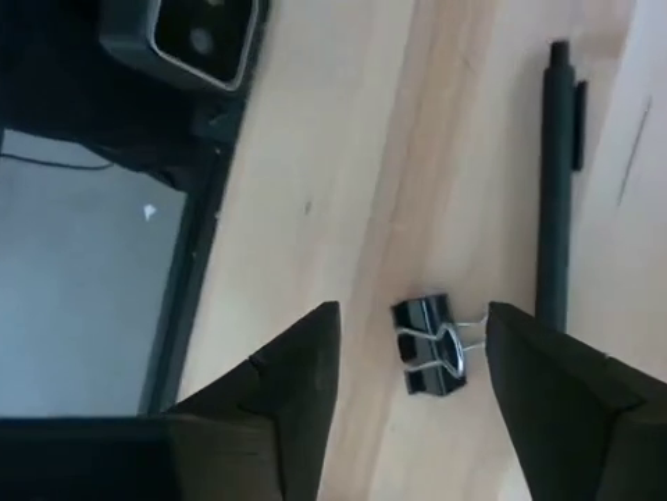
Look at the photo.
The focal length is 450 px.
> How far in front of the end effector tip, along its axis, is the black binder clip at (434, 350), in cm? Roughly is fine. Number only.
4
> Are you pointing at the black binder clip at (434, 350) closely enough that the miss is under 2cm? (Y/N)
N.
